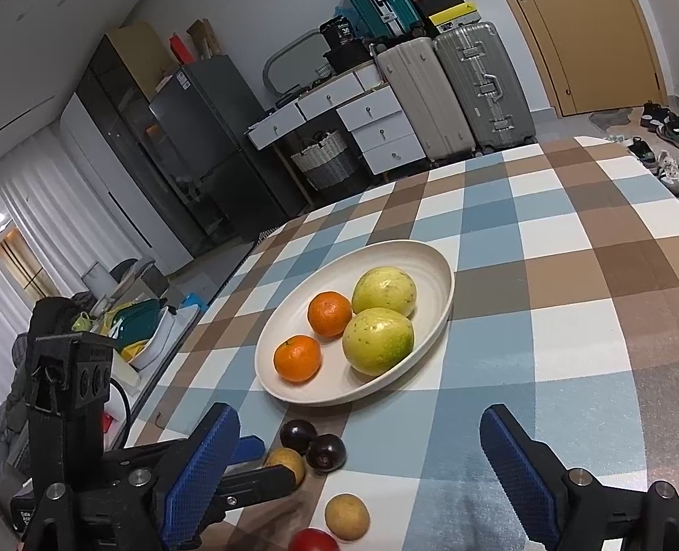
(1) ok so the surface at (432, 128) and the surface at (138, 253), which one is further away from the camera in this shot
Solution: the surface at (138, 253)
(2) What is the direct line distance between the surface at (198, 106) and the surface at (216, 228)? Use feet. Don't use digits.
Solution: four feet
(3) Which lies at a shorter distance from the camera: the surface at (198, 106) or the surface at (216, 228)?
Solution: the surface at (198, 106)
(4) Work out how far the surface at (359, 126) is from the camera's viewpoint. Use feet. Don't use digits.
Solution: seven feet
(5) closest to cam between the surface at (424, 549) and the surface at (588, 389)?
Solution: the surface at (424, 549)
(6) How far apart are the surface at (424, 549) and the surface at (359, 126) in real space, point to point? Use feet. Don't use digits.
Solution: seven feet
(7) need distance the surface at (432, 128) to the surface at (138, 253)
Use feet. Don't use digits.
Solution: eleven feet
